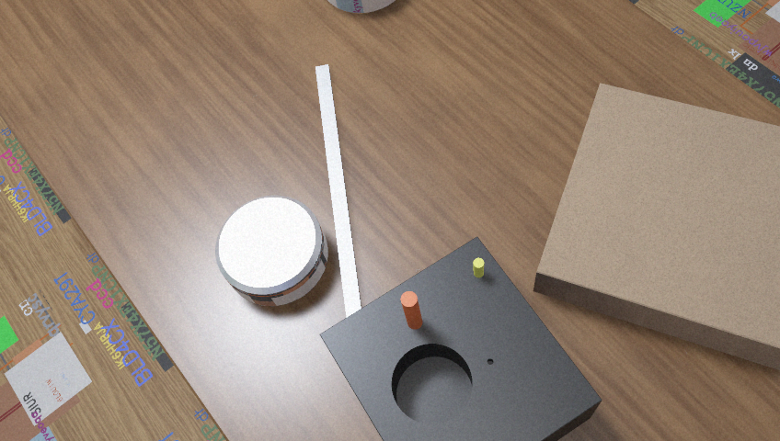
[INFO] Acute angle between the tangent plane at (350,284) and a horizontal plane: 0°
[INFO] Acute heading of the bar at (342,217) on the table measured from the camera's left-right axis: 82°
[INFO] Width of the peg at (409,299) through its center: 0.4 inches
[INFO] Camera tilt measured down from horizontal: 63°
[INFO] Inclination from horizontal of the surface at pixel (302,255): 0°
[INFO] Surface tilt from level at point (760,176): 0°
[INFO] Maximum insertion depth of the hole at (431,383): 1.3 inches
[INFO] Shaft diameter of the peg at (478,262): 0.3 inches
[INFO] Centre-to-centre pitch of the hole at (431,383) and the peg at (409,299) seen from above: 1.7 inches
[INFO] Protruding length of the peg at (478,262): 0.7 inches
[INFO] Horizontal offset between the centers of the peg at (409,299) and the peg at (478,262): 2.2 inches
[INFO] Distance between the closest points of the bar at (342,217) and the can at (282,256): 0.3 inches
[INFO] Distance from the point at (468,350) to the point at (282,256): 6.5 inches
